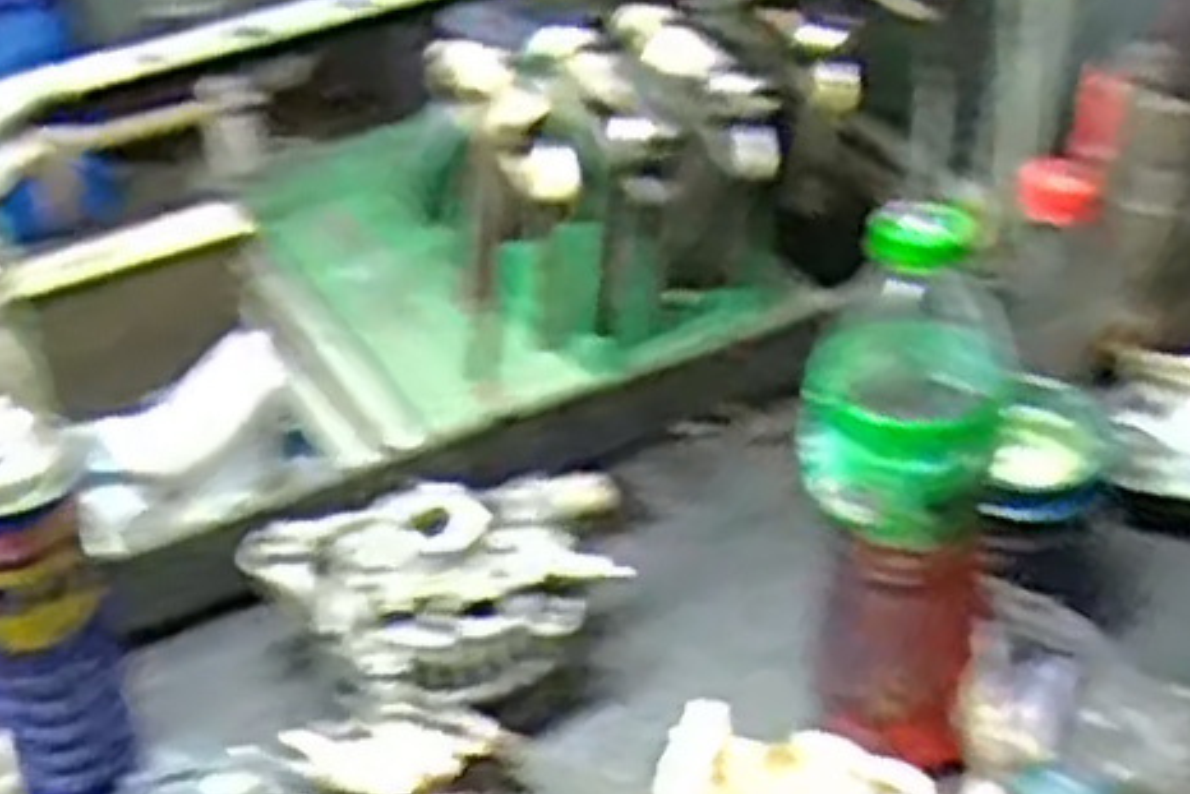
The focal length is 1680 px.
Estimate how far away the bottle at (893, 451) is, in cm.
73.2
